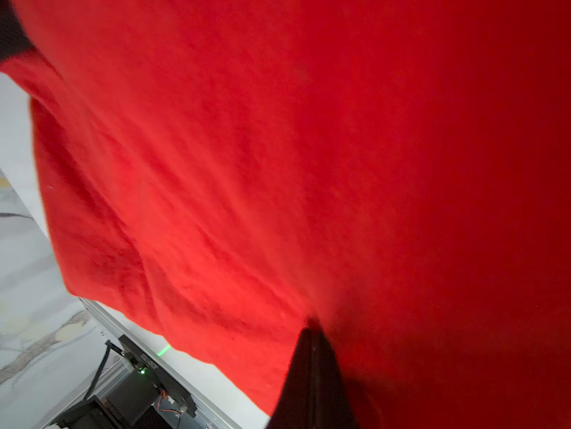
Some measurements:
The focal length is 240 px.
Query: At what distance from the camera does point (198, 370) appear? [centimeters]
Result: 31.1
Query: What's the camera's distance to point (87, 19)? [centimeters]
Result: 7.6
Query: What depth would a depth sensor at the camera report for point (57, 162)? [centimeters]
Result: 14.8
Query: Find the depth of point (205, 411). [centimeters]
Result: 37.6
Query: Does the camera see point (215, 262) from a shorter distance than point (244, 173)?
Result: No
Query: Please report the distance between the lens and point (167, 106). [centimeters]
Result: 7.3
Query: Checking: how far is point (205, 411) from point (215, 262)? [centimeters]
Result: 37.8
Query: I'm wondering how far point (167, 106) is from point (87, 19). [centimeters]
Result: 3.4
